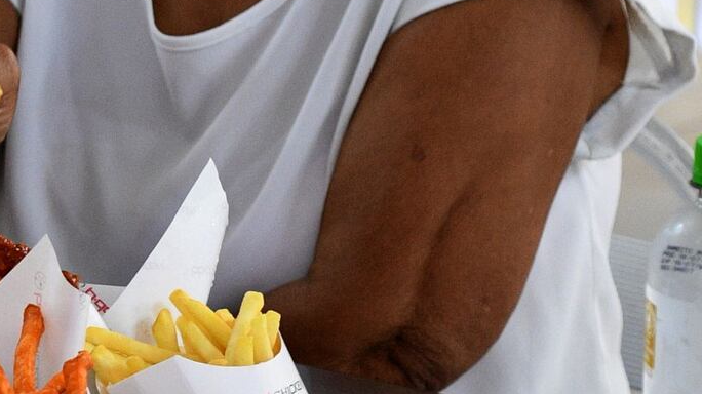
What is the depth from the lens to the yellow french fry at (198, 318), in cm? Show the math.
Opposite edges: (171, 292), (227, 342)
True size across the view ~ 3.2 cm
Apparent size = sqrt((227 - 171)**2 + (342 - 292)**2) = 75 px
Focal length ~ 4780 px
Depth = focal length * true size / apparent size = 4780 * 3.2 / 75 = 203.9 cm
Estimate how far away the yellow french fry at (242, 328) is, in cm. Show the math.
Opposite edges: (249, 291), (238, 365)
True size across the view ~ 3.2 cm
Apparent size = sqrt((249 - 238)**2 + (365 - 291)**2) = 75 px
Depth = focal length * true size / apparent size = 4780 * 3.2 / 75 = 203.9 cm
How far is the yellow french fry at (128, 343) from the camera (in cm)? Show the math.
Opposite edges: (86, 333), (171, 357)
True size across the view ~ 3.8 cm
Apparent size = sqrt((171 - 86)**2 + (357 - 333)**2) = 88 px
Depth = focal length * true size / apparent size = 4780 * 3.8 / 88 = 206.4 cm
